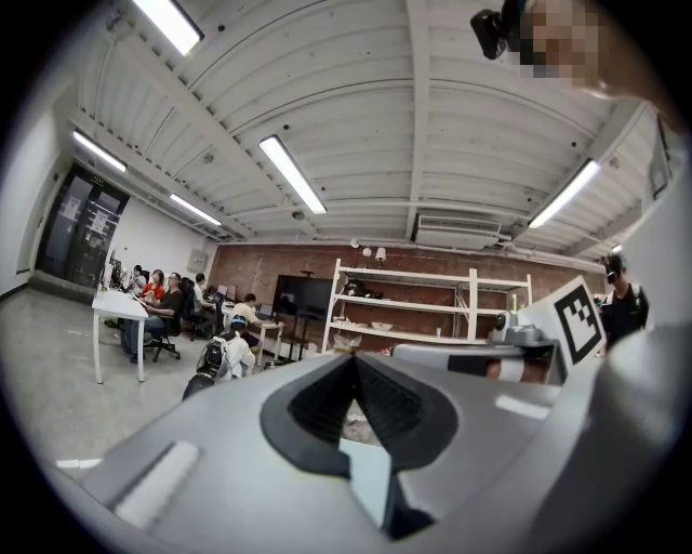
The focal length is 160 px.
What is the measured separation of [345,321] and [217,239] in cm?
470.7

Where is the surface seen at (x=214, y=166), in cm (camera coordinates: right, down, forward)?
(-205.9, -170.7, 178.9)

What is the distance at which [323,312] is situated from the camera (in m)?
2.714

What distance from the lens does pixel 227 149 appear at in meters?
1.375

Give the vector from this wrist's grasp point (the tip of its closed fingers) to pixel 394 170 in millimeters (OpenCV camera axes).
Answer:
(539, -1348, 1626)

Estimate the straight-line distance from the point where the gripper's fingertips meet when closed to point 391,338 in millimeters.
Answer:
2806

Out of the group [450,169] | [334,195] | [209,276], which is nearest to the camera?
[450,169]

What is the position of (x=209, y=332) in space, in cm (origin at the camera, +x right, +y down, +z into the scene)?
(-322.2, 128.6, 298.4)

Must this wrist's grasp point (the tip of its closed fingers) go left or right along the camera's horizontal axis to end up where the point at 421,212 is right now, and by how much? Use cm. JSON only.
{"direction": "right", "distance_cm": 113.7}

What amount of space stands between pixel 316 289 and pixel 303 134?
2.259 metres

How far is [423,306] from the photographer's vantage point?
2084mm

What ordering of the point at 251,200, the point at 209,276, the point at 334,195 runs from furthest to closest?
the point at 209,276
the point at 251,200
the point at 334,195

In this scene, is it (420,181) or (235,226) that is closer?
(420,181)

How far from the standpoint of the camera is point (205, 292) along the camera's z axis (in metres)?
3.701

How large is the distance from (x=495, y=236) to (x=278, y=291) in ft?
12.979

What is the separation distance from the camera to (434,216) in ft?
6.939

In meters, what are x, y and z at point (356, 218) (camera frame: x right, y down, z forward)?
(0.137, -1.095, 2.914)

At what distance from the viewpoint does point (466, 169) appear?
4.712 feet

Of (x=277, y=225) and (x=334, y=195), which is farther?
(x=277, y=225)

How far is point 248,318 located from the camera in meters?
2.426

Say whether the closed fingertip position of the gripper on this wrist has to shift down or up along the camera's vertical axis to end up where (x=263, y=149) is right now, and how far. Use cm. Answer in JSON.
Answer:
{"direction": "up", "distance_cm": 125.6}

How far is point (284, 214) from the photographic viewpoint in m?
3.127

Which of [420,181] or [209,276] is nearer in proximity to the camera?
[420,181]

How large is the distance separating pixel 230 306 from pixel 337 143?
12.425 feet

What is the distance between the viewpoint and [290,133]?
1.380 meters

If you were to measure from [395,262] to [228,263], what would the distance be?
4607 mm

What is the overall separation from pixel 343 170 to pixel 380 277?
5.589 ft
